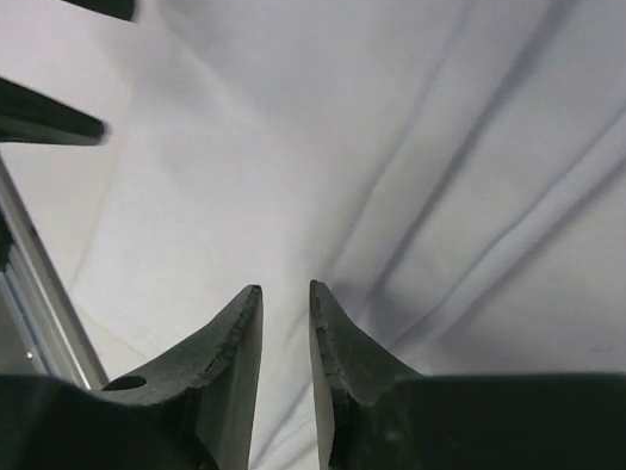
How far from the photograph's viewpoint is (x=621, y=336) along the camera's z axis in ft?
0.371

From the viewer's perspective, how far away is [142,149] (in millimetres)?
238

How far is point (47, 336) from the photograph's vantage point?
0.395 metres

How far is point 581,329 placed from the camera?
11.9 cm

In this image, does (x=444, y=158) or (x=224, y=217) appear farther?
(x=224, y=217)

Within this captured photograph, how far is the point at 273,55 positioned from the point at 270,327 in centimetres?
10.7

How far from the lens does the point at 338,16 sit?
0.147 meters

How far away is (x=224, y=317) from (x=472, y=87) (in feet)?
0.284

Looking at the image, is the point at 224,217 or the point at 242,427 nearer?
the point at 242,427

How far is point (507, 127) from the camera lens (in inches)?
4.74

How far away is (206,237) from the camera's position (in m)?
0.215

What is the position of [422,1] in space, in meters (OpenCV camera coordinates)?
(0.030, -0.064, 0.128)

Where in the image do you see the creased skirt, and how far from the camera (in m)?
(419, 122), 0.136 m

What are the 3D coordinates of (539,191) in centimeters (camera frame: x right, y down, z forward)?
(5.7, -1.1, 11.9)

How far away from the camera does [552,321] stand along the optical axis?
123 millimetres

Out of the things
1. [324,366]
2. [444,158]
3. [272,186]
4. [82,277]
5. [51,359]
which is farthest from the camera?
[51,359]

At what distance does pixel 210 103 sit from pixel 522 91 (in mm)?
124

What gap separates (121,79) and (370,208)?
0.162 metres
